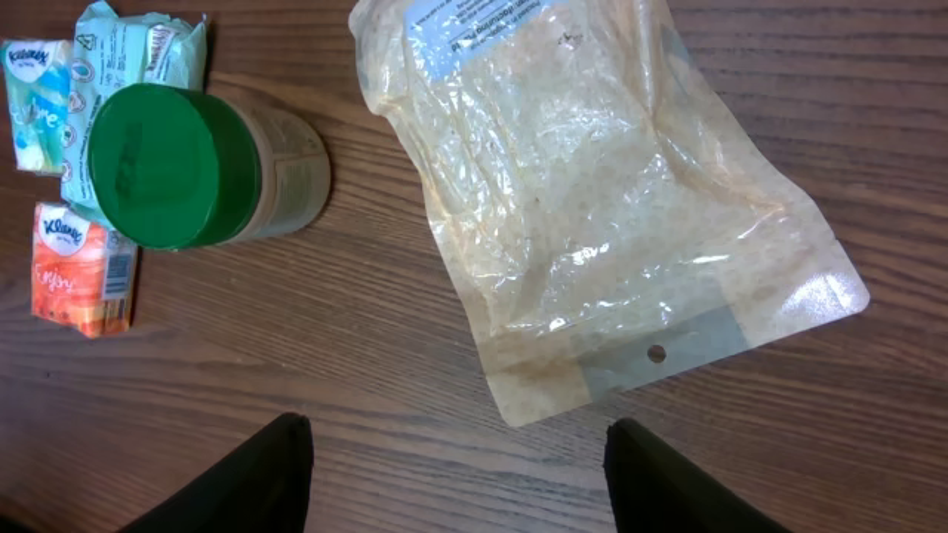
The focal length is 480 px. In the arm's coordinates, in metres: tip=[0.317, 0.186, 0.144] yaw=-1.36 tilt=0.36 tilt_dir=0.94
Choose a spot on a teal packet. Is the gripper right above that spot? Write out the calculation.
Teal packet: at (34, 58)
Going straight down, the gripper lands at: (540, 293)
Gap right in the picture ≈ -0.281 m
Gap up in the picture ≈ 0.117 m
Picture right, in the arm's axes = (cos(yaw), sin(yaw)) = (cos(-1.36), sin(-1.36)) = (0.209, -0.978)
Picture up, in the arm's axes = (-sin(yaw), cos(yaw)) = (0.978, 0.209)
Move = gap right · picture right + gap up · picture up = -0.281 · (0.209, -0.978) + 0.117 · (0.978, 0.209) = (0.056, 0.299) m
Goal = tip + move = (0.317, 0.186) + (0.056, 0.299) = (0.373, 0.485) m
Length of the move = √(0.056² + 0.299²) = 0.304 m
Lined up (within 0.02 m)? 0.304 ≥ 0.02, so no
